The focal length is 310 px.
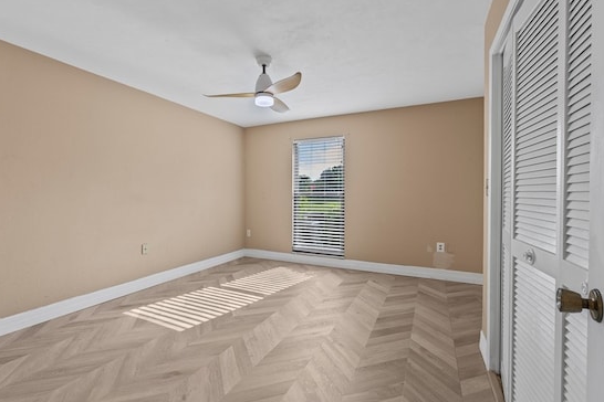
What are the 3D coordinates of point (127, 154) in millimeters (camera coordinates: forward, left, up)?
(3487, 2031, 548)

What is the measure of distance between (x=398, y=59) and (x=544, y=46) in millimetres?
1882

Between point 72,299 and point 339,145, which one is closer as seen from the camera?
point 72,299

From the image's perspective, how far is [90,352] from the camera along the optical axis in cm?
221

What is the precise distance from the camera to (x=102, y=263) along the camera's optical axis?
324 cm

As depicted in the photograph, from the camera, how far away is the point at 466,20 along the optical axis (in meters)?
2.27

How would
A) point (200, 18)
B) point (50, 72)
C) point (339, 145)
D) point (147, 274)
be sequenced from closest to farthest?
point (200, 18), point (50, 72), point (147, 274), point (339, 145)

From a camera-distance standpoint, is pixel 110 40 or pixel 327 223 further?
pixel 327 223

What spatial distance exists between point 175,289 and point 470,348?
120 inches

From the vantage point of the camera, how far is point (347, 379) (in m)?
1.96

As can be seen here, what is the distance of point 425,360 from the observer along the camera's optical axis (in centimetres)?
218

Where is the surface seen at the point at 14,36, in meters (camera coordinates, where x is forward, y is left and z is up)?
(2.36, 2.32, 1.33)

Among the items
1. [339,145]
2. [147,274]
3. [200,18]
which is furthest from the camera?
[339,145]

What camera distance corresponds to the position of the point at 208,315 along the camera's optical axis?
2.91 meters

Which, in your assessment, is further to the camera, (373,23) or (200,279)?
(200,279)

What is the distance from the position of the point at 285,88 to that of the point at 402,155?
2315mm

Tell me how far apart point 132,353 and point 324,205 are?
3.40 metres

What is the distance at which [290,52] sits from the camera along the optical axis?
8.82 ft

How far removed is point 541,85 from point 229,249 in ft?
15.5

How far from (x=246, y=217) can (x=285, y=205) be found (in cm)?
83

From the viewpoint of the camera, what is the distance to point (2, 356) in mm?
2138

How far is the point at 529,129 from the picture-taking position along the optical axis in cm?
134

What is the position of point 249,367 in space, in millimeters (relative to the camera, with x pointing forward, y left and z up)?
(2070, 357, -1111)
